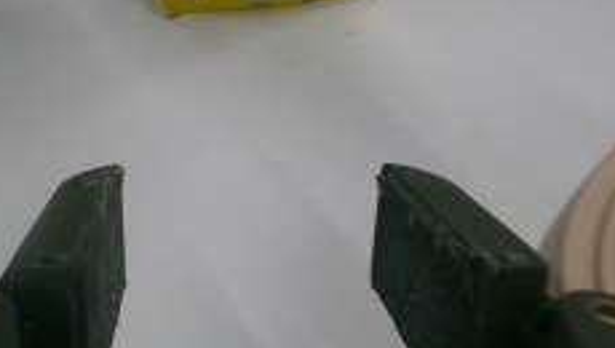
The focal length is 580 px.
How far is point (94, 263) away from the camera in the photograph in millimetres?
78

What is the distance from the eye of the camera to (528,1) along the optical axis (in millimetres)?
262

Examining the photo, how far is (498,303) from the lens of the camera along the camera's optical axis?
0.08 meters

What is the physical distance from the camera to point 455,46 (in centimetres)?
24.9

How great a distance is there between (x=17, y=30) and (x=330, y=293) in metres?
0.20

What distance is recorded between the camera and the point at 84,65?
9.91 inches

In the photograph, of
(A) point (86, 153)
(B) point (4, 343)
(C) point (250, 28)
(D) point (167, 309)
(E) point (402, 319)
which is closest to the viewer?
(B) point (4, 343)

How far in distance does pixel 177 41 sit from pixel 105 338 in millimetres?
196

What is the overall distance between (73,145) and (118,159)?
22 mm

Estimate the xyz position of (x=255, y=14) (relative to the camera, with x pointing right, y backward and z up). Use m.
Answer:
(-0.024, -0.266, 0.072)

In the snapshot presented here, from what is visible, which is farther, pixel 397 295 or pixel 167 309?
pixel 167 309

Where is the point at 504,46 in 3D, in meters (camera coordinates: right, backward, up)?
(0.076, -0.248, 0.050)

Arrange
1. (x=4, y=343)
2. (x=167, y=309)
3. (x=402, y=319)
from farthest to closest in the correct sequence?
(x=167, y=309) > (x=402, y=319) > (x=4, y=343)

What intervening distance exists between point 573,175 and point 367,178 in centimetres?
6.7

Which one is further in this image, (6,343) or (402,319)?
(402,319)

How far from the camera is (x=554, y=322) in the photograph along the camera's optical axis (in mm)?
74

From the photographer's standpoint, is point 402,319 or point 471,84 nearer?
point 402,319

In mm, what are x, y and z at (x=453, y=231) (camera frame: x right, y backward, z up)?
(19, -84, -8)

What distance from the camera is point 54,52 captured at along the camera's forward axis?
0.846 feet

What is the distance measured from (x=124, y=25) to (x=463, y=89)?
0.15 metres

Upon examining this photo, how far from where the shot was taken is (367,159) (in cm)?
21.8

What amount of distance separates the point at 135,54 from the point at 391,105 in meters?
0.12

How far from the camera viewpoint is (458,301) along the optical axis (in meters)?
0.08
